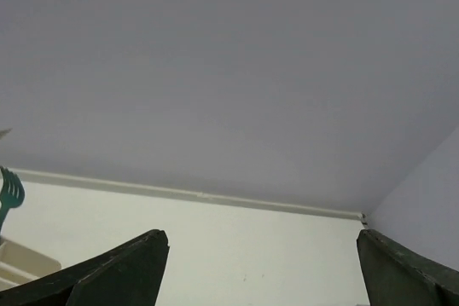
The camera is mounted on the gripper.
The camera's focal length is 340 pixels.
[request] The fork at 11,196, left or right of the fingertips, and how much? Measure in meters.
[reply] 0.261 m left
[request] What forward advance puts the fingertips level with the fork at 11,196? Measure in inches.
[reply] 5.2 in
